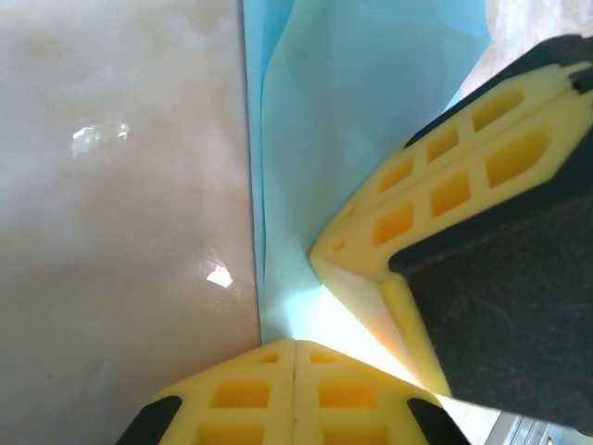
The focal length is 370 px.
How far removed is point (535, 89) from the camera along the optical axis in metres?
0.07

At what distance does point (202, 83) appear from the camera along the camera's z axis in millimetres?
69

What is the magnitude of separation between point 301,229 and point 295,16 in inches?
1.92

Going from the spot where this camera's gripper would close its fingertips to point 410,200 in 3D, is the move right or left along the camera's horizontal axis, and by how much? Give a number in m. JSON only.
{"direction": "right", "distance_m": 0.023}

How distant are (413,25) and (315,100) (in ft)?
0.16

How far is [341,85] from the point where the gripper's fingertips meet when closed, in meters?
0.07

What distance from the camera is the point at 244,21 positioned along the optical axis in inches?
2.85

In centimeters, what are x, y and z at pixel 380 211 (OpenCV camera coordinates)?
(1.9, -0.3, 7.8)

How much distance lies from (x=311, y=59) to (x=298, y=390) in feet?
0.24

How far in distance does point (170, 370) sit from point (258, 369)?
18 mm

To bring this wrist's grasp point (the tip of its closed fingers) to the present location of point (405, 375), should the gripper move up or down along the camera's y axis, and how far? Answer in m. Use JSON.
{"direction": "down", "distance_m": 0.021}

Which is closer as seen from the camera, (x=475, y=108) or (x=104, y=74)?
(x=104, y=74)

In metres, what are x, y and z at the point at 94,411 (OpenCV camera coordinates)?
(-0.035, 0.033, 0.064)

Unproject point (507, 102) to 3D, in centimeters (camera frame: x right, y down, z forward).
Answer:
(4.4, -2.5, 7.3)

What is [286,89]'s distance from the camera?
8.2 cm

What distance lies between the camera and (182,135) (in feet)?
0.22

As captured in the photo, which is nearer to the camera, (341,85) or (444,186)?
(444,186)

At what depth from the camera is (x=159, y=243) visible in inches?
2.68

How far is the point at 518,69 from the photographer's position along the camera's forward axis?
77 mm

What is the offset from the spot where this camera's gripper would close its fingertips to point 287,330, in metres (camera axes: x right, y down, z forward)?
(-0.002, -0.008, -0.001)

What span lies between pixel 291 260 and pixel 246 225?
16mm

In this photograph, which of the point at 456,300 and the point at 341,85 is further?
the point at 341,85

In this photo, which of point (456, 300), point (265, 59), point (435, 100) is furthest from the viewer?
point (435, 100)

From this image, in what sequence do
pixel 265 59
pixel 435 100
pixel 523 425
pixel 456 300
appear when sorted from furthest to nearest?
pixel 523 425, pixel 435 100, pixel 265 59, pixel 456 300

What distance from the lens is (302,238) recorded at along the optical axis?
0.09 meters

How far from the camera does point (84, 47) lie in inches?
2.19
